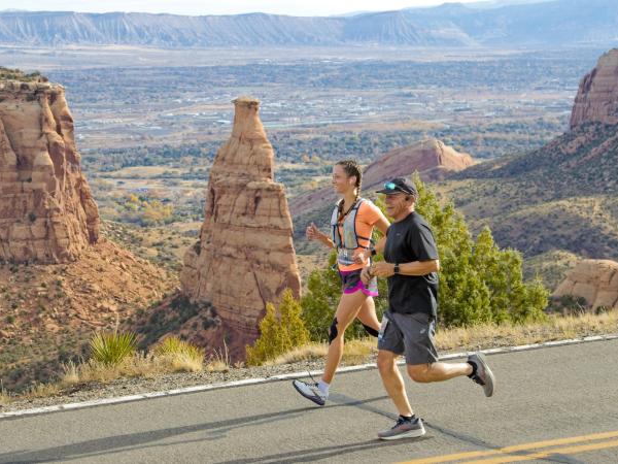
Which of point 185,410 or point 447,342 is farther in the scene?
point 447,342

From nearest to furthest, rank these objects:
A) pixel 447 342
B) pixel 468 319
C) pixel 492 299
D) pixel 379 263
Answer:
pixel 379 263
pixel 447 342
pixel 468 319
pixel 492 299

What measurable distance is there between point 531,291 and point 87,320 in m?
23.0

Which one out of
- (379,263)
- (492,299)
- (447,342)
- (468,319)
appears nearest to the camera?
(379,263)

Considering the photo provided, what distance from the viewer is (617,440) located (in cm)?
1012

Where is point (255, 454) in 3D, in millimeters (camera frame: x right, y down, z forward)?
(-454, 1899, 10079)

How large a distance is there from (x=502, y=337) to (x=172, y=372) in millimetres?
4228

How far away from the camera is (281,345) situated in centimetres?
2242

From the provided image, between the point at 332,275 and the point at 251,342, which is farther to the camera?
the point at 251,342

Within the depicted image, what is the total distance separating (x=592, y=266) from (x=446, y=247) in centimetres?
1710

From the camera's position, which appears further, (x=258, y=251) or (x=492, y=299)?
(x=258, y=251)

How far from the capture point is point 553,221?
7886 centimetres

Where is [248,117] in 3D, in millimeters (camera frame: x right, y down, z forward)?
(-2386, -4550, 46671)

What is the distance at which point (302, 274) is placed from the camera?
210 feet

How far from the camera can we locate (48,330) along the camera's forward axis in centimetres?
4872

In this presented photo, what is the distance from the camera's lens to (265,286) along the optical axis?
44.8 meters

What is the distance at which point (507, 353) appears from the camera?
13.7m

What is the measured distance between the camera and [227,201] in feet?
153

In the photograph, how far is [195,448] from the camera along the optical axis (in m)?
10.3

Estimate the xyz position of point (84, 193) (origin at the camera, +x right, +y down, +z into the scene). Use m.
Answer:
(-10.81, -1.86, 57.00)

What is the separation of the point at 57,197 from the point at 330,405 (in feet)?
144

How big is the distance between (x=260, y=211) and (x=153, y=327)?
20.3ft

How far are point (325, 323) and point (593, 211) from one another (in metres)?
50.9
